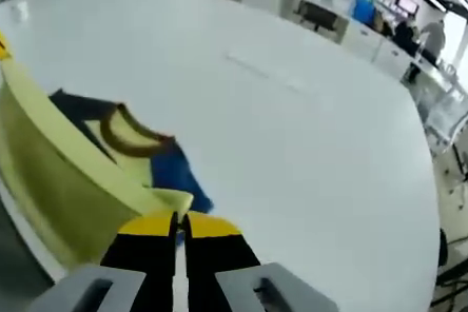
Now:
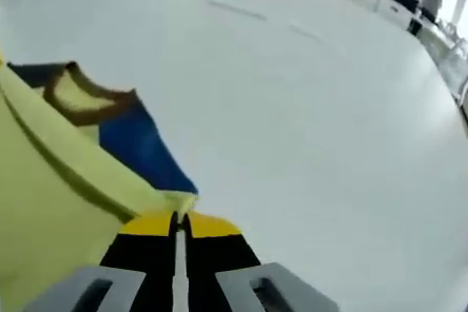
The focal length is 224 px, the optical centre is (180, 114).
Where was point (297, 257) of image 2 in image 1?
[271, 251]
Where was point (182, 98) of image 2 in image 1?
[206, 145]
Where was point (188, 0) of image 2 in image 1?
[209, 51]
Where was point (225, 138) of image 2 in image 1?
[232, 175]
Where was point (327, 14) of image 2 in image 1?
[323, 70]
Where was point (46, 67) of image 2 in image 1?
[100, 103]
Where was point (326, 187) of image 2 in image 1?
[294, 211]
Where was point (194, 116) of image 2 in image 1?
[213, 159]
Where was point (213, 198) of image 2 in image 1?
[223, 212]
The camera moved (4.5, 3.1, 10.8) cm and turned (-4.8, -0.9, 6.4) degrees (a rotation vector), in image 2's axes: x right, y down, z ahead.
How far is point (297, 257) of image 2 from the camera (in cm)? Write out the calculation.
Match in image 1: (271, 251)
Lens distortion: too large to triangulate
Depth by eye ≈ 12.2 cm
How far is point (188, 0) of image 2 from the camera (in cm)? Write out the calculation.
Match in image 1: (209, 51)
Lens distortion: too large to triangulate
Depth by eye ≈ 44.3 cm
